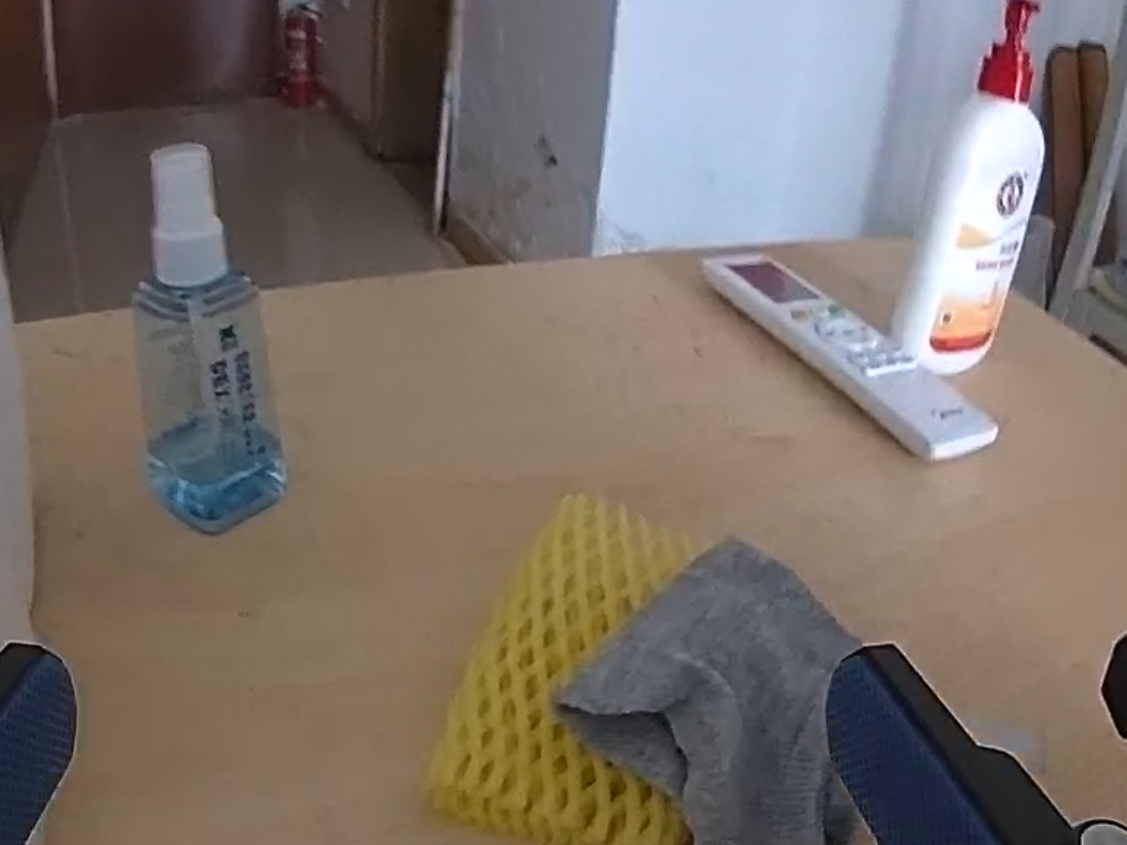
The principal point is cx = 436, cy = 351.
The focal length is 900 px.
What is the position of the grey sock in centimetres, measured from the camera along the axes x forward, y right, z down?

[19.4, 6.3, 7.8]

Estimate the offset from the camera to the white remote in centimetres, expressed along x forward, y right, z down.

[39.0, 18.9, -1.8]

